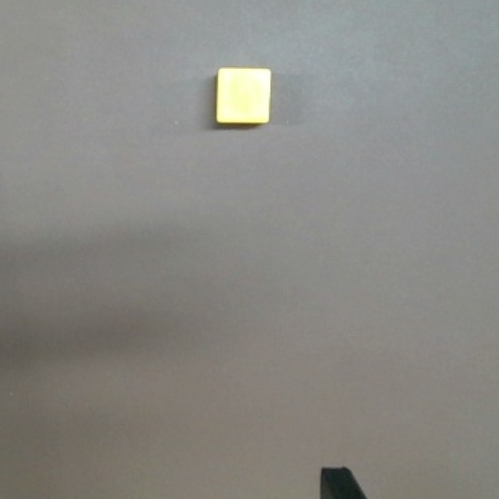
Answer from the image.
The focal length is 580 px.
The block is approximately 52 millimetres in width.
The range from the camera to the block is 547 millimetres.
